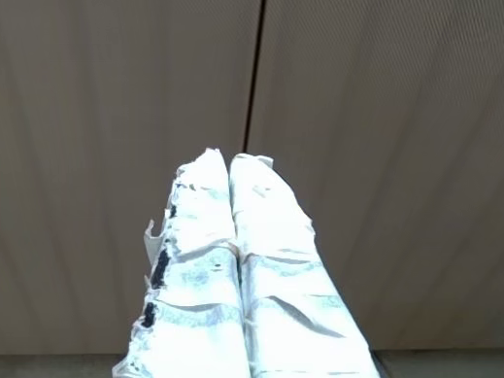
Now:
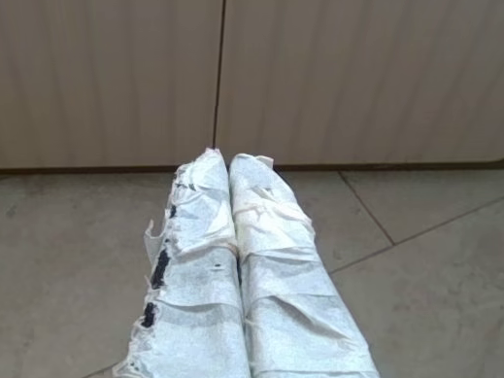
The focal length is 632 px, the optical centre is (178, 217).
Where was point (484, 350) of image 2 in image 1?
out of view
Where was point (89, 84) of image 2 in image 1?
[64, 290]
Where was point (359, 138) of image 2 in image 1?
[401, 330]
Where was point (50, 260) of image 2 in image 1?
out of view
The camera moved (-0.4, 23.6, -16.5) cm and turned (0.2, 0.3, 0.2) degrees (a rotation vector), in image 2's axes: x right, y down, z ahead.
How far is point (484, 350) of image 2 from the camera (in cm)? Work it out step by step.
In image 1: out of view, so can't triangulate
Estimated depth ~ 80.0 cm
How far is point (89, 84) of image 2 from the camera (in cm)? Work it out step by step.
In image 1: (64, 290)
Lens distortion: small
Without the rotation = (64, 290) rotated by (-0.2, -0.3, -0.2) degrees = (61, 293)
Shift in y = 293 - 84 = 209 px
Pixels from centre = 293 - 217 = 76 px
Depth = (focal length * move down - pixels from centre * move ahead) / shift = (632 * 23.6 - 76 * (-16.5)) / 209 = (14915.2 - (-1254)) / 209 = 16169.2 / 209 = 77.4 cm
